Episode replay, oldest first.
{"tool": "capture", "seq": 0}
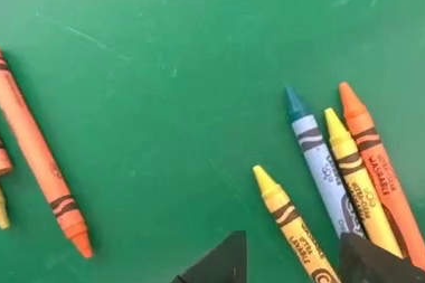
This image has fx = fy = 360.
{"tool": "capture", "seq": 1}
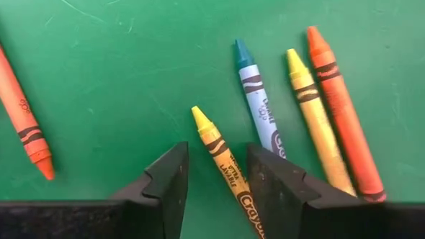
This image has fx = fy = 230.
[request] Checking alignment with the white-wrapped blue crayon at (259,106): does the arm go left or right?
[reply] Right
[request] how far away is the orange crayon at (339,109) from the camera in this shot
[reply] 10.4 centimeters
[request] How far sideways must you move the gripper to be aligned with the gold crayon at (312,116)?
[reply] Right by 4.1 centimeters
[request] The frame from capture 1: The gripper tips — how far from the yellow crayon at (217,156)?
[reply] 0.6 centimeters
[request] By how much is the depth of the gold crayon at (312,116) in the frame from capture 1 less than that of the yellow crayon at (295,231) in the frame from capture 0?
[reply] 2.7 centimeters
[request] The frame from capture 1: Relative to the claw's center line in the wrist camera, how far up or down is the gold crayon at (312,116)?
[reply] Up by 1.8 centimeters
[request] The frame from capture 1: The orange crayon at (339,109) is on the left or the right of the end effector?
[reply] Right
